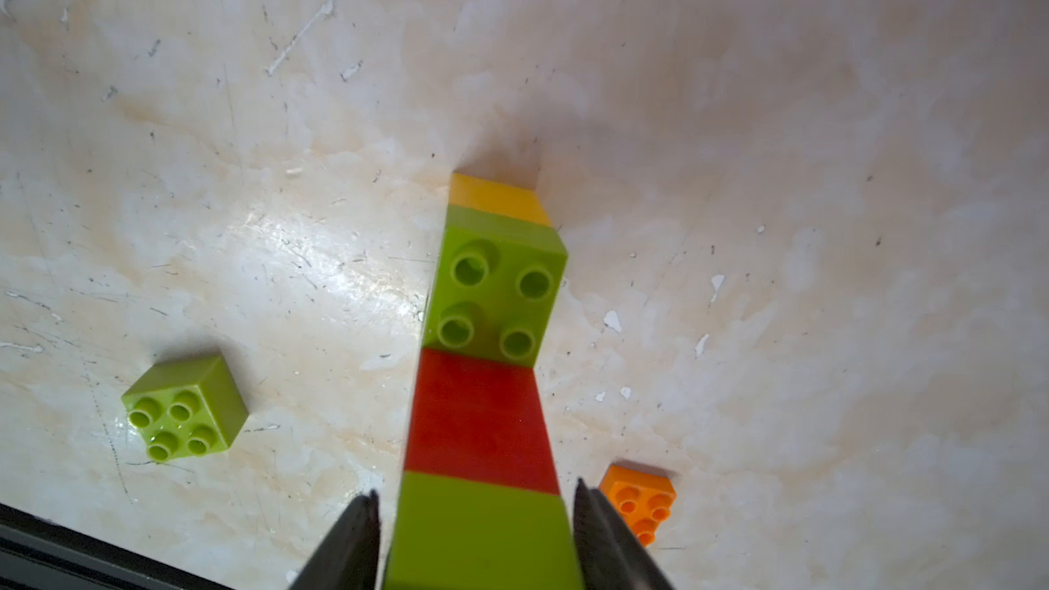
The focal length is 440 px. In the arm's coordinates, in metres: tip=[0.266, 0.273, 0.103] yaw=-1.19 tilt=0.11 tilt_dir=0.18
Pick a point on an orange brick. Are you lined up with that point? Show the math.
Orange brick: at (640, 492)
Spot straight below the gripper: (473, 316)
Error right in the image ≈ 0.078 m
Error up in the image ≈ -0.084 m
Image right, in the arm's axes = (cos(yaw), sin(yaw)) = (cos(-1.19), sin(-1.19)) = (0.372, -0.928)
Image up, in the arm's axes = (-sin(yaw), cos(yaw)) = (0.928, 0.372)
Move = error right · image right + error up · image up = 0.078 · (0.372, -0.928) + (-0.084) · (0.928, 0.372) = (-0.049, -0.104) m
New position = tip + move = (0.266, 0.273) + (-0.049, -0.104) = (0.217, 0.169) m
Length of the move = √((-0.049)² + (-0.104)²) = 0.115 m
Lined up (within 0.02 m)? 0.115 ≥ 0.02, so no
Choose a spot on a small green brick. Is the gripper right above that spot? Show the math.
Small green brick: at (187, 408)
Spot straight below the gripper: (473, 316)
Error right in the image ≈ -0.109 m
Error up in the image ≈ -0.025 m
Image right, in the arm's axes = (cos(yaw), sin(yaw)) = (cos(-1.19), sin(-1.19)) = (0.372, -0.928)
Image up, in the arm's axes = (-sin(yaw), cos(yaw)) = (0.928, 0.372)
Move = error right · image right + error up · image up = -0.109 · (0.372, -0.928) + (-0.025) · (0.928, 0.372) = (-0.064, 0.092) m
New position = tip + move = (0.266, 0.273) + (-0.064, 0.092) = (0.202, 0.365) m
Length of the move = √((-0.064)² + 0.092²) = 0.112 m
Lined up (within 0.02 m)? 0.112 ≥ 0.02, so no
